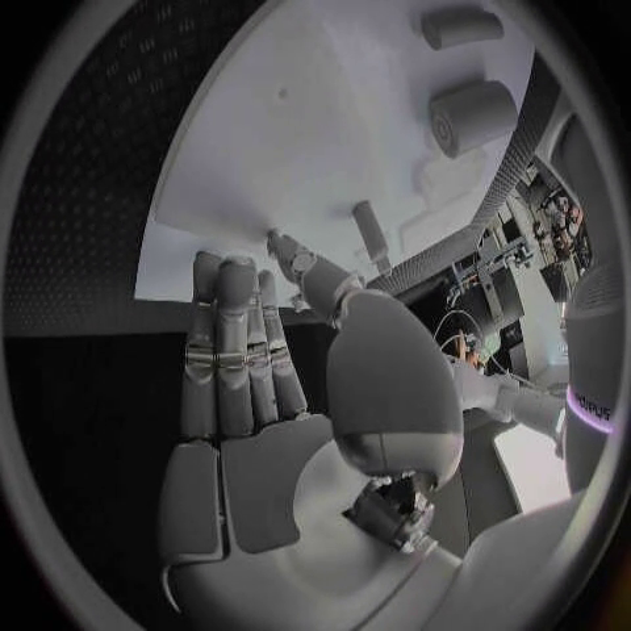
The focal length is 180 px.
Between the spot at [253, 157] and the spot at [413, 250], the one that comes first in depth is the spot at [253, 157].
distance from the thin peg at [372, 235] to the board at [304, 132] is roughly 76 mm
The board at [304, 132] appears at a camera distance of 80 mm.
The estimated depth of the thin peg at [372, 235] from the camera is 124 mm.
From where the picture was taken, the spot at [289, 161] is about 94 mm away.
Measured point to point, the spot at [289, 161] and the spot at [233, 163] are 35 mm apart.
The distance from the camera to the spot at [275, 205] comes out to 123 mm.
